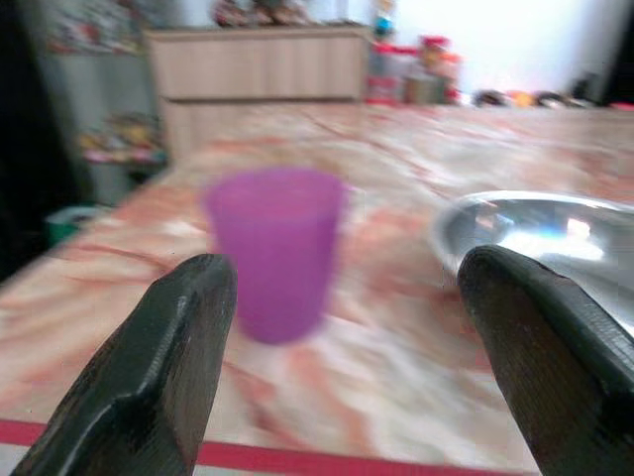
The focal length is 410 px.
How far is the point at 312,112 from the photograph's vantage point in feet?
2.676

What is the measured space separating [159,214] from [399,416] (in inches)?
11.70

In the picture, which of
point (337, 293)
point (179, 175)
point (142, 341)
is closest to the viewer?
point (142, 341)

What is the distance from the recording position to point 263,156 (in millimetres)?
567

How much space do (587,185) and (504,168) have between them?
0.309ft

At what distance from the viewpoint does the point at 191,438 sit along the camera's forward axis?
70 millimetres

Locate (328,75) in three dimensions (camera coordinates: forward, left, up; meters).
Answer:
(1.043, -0.020, 0.420)

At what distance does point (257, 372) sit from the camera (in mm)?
208

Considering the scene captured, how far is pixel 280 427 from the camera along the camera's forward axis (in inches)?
7.06

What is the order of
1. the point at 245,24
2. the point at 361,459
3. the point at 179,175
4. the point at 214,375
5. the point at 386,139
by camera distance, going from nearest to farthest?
the point at 214,375
the point at 361,459
the point at 179,175
the point at 386,139
the point at 245,24

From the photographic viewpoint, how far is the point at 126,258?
313 mm

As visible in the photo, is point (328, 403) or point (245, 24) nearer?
point (328, 403)

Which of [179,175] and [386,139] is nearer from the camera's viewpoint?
[179,175]

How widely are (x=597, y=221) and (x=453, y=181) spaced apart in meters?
0.190

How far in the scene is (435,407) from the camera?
0.188 metres

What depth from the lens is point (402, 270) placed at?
0.958 ft

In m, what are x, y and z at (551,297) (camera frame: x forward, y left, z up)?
(0.070, -0.041, -0.011)

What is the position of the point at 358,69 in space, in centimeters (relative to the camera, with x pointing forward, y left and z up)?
(102.9, -9.6, 43.0)

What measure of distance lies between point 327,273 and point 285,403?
68 millimetres

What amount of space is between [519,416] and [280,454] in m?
0.123

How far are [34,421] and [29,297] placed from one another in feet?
0.372

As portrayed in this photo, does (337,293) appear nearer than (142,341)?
No

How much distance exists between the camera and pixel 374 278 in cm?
28.4
